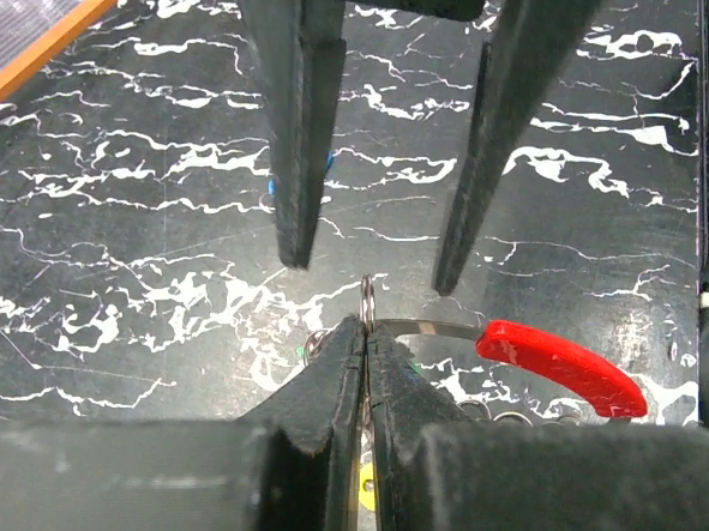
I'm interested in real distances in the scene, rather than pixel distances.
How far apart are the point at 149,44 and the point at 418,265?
318 mm

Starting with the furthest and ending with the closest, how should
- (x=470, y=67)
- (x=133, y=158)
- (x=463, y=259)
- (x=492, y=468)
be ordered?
(x=133, y=158), (x=470, y=67), (x=463, y=259), (x=492, y=468)

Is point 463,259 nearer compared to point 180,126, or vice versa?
point 463,259

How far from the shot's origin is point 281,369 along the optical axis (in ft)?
0.911

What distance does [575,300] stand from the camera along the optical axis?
25.9 centimetres

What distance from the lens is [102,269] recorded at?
1.108ft

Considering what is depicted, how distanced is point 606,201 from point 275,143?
0.230 meters

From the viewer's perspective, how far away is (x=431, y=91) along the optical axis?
34.7 centimetres

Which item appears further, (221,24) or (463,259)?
(221,24)

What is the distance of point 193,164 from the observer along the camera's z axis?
36.4 centimetres

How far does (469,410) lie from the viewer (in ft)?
0.808

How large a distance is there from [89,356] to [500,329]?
257mm

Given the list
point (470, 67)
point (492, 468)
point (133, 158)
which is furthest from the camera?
point (133, 158)

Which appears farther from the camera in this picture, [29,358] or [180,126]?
[180,126]

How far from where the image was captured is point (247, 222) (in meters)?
0.329

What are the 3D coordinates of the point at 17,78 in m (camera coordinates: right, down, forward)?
(-0.271, -0.151, 0.423)

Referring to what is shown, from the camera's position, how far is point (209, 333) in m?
0.297

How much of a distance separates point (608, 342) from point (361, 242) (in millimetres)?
141

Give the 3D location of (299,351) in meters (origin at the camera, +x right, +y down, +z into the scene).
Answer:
(-0.029, 0.046, 0.280)

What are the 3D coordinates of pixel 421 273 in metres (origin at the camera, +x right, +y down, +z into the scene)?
(0.037, 0.005, 0.285)

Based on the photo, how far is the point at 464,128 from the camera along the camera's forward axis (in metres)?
0.327

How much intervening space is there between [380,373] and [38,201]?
14.61 inches

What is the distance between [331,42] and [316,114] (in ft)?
0.055
